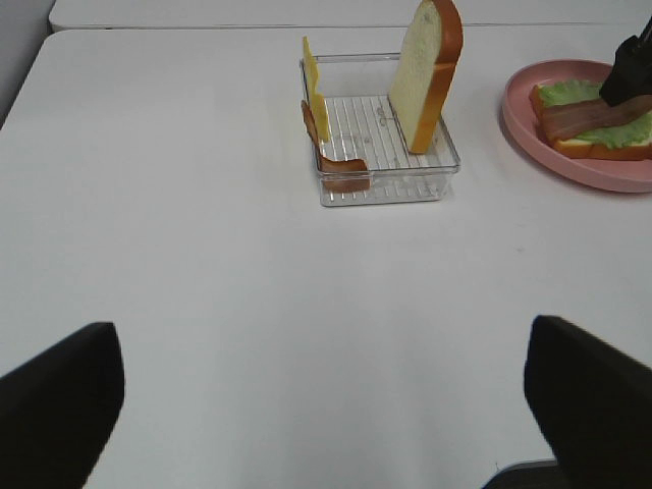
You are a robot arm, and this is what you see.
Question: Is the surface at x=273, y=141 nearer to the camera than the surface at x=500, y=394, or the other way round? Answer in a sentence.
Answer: In the comparison between the surface at x=500, y=394 and the surface at x=273, y=141, the closer to the camera is the surface at x=500, y=394.

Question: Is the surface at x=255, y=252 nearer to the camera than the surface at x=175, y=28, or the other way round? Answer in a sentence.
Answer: In the comparison between the surface at x=175, y=28 and the surface at x=255, y=252, the closer to the camera is the surface at x=255, y=252.

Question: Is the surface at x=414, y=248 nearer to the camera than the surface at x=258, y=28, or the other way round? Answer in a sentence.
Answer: In the comparison between the surface at x=258, y=28 and the surface at x=414, y=248, the closer to the camera is the surface at x=414, y=248.

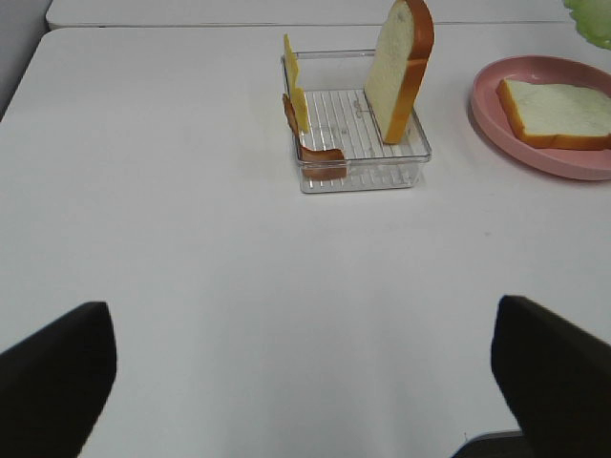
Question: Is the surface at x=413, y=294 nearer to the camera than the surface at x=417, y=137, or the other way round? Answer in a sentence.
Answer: In the comparison between the surface at x=417, y=137 and the surface at x=413, y=294, the closer to the camera is the surface at x=413, y=294.

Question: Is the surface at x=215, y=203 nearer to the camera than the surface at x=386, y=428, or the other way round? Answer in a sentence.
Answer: In the comparison between the surface at x=386, y=428 and the surface at x=215, y=203, the closer to the camera is the surface at x=386, y=428.

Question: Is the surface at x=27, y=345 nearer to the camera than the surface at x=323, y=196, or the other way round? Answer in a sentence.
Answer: In the comparison between the surface at x=323, y=196 and the surface at x=27, y=345, the closer to the camera is the surface at x=27, y=345.

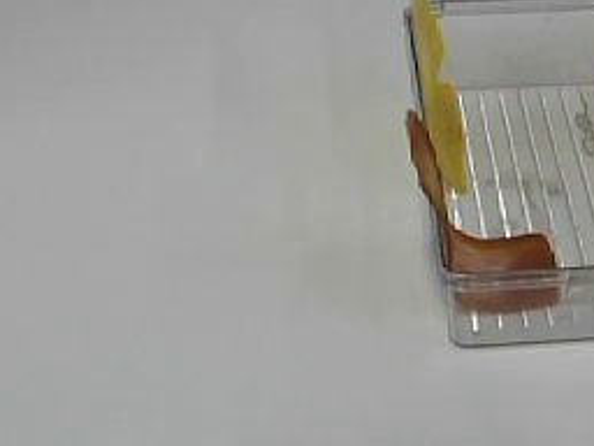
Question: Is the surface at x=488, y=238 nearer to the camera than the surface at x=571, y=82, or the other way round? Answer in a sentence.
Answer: In the comparison between the surface at x=571, y=82 and the surface at x=488, y=238, the closer to the camera is the surface at x=488, y=238.

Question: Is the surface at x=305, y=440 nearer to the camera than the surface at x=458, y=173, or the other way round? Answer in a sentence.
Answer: In the comparison between the surface at x=458, y=173 and the surface at x=305, y=440, the closer to the camera is the surface at x=305, y=440.

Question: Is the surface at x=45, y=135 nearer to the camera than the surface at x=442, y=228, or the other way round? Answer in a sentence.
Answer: In the comparison between the surface at x=442, y=228 and the surface at x=45, y=135, the closer to the camera is the surface at x=442, y=228.

